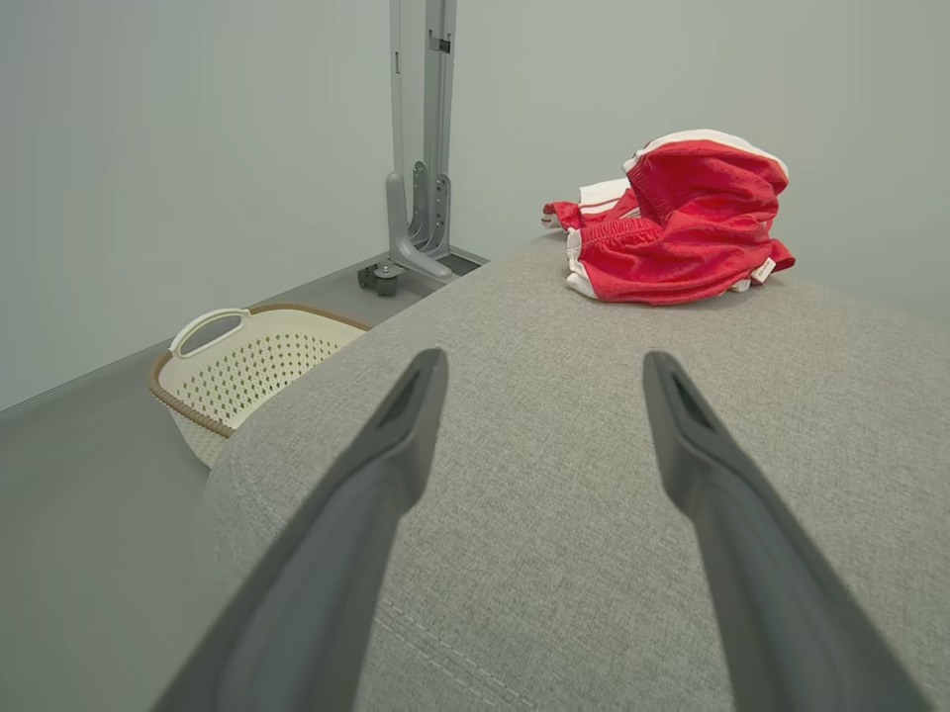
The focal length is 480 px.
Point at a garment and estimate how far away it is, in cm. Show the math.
Location: (684, 223)
Endpoints: (566, 242), (779, 197)
Apparent size = sqrt((779 - 566)**2 + (242 - 197)**2) = 218 px
Real size ~ 18.0 cm
Distance = focal length * real size / apparent size = 480 * 18.0 / 218 = 39.6 cm
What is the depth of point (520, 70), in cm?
87.3
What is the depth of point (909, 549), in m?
0.23
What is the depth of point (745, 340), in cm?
36.0
